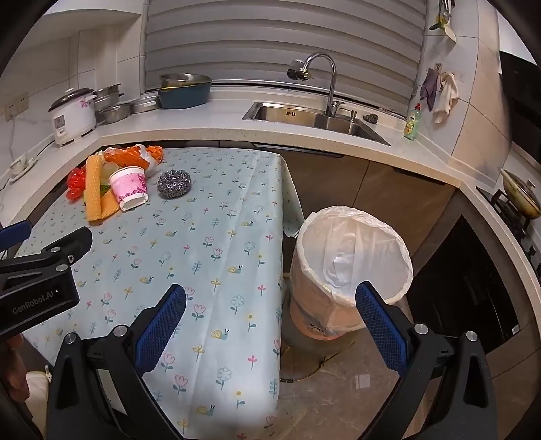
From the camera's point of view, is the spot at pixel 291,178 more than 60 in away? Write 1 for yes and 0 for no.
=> 0
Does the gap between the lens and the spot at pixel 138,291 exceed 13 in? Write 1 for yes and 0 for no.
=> 0
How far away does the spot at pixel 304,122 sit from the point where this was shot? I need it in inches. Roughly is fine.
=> 39 in
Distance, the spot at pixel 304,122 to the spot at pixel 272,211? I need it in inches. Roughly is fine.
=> 32 in
